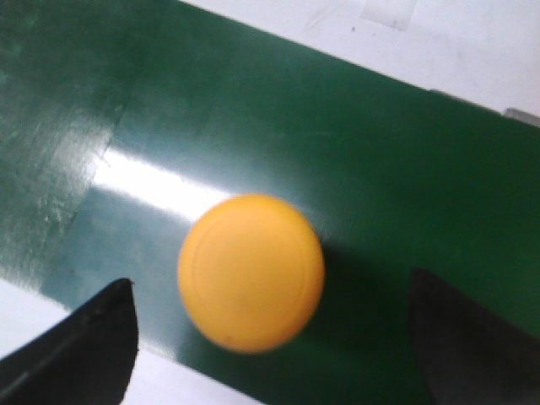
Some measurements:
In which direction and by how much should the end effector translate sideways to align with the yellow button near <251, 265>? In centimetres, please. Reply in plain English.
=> The lateral shift required before the jaws line up with the yellow button near <251, 265> is 0.7 cm left.
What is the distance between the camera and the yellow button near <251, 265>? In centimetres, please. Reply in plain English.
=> In camera coordinates, the yellow button near <251, 265> has a depth of 11.9 cm.
